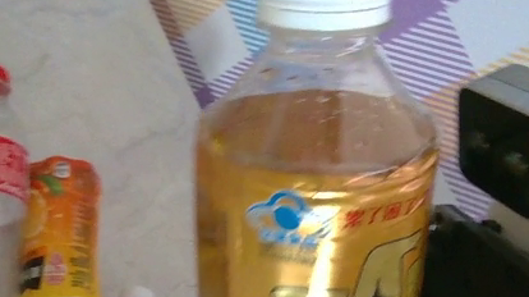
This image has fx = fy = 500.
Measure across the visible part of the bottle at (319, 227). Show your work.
Physical size ≈ 5.8 cm
Edge pixels: (197, 227), (426, 227)
Size in pixels = 426 - 197 = 229 px
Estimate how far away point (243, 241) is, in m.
0.120
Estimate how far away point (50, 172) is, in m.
0.396
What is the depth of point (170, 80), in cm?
69.4
